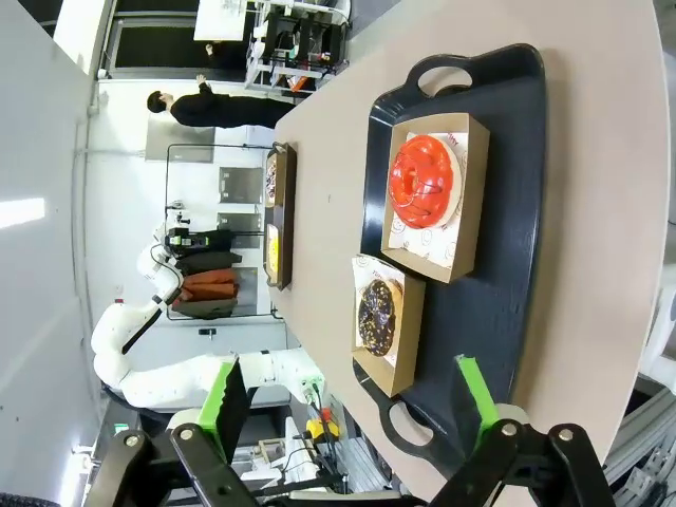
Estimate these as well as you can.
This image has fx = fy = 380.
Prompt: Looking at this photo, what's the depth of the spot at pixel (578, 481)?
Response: I'd estimate 2.9 inches.

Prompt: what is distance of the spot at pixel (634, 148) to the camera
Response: 7.3 inches from the camera.

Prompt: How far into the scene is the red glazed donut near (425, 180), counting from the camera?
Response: It's roughly 13.6 inches from the lens.

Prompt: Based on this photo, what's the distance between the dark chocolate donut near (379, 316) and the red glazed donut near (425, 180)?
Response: Around 7.0 inches, point to point.

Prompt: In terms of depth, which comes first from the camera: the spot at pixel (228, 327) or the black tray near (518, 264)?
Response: That's the black tray near (518, 264).

